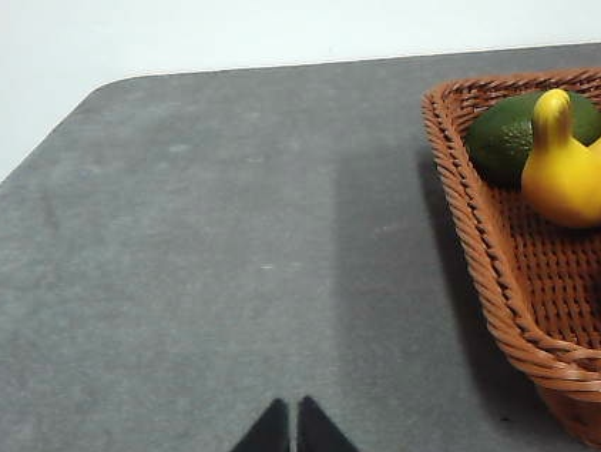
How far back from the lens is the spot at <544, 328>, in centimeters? 29.6
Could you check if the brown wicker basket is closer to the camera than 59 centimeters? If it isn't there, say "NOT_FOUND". yes
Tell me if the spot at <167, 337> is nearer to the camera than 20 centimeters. no
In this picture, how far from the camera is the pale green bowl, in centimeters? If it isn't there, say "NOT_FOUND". NOT_FOUND
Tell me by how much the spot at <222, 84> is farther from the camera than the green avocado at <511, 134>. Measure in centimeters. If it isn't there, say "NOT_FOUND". 30.9
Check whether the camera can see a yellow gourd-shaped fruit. yes
